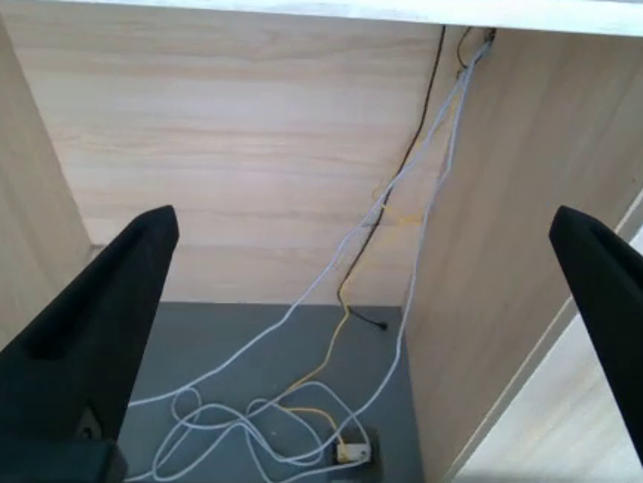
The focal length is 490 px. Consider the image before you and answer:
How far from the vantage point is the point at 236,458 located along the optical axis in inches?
40.35

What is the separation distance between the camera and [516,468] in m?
0.806

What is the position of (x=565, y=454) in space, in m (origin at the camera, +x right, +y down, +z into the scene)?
(0.375, 0.326, 0.757)

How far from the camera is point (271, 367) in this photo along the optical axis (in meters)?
1.137

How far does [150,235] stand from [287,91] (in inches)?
30.11

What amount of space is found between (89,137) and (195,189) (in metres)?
0.206

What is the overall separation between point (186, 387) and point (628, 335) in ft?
3.645

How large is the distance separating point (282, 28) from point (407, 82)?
0.218 meters

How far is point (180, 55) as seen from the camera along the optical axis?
0.802 metres

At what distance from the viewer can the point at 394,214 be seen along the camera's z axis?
102.8 centimetres

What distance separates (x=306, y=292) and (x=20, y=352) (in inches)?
44.67

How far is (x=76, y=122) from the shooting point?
885 millimetres

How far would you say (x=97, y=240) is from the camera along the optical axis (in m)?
1.098

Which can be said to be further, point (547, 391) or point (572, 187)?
point (547, 391)

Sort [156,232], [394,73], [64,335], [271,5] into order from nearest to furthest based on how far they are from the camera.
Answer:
[64,335]
[156,232]
[271,5]
[394,73]

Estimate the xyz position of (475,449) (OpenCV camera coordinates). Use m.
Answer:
(0.235, 0.315, 0.751)

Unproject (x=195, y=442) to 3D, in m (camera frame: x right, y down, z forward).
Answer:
(-0.258, 0.416, 1.042)

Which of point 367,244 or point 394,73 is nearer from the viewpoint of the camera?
point 394,73

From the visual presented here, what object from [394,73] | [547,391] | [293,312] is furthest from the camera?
[293,312]

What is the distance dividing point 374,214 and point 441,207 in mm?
148

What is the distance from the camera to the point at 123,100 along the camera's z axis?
0.856m

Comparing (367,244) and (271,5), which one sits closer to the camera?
(271,5)

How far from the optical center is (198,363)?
114.1cm
